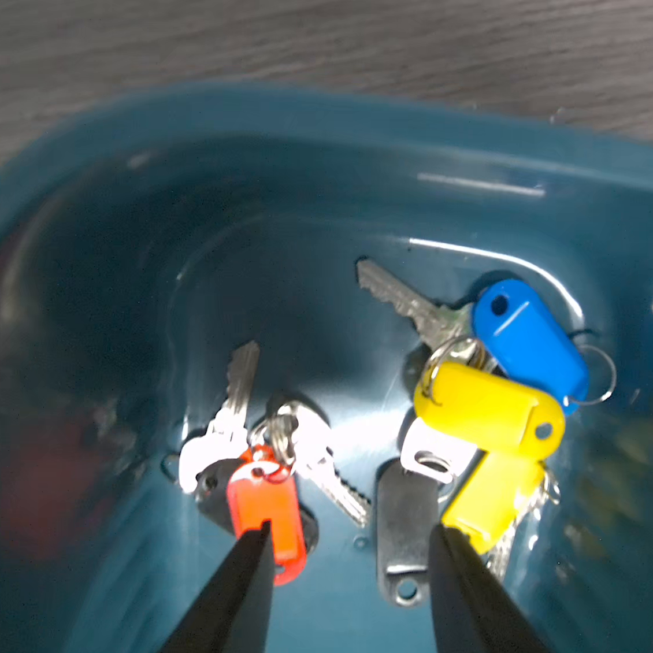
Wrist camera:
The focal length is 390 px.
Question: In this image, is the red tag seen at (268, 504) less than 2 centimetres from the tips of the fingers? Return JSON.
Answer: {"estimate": false}

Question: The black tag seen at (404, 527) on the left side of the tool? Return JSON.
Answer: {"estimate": false}

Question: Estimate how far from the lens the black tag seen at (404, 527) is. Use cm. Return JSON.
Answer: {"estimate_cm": 13.7}

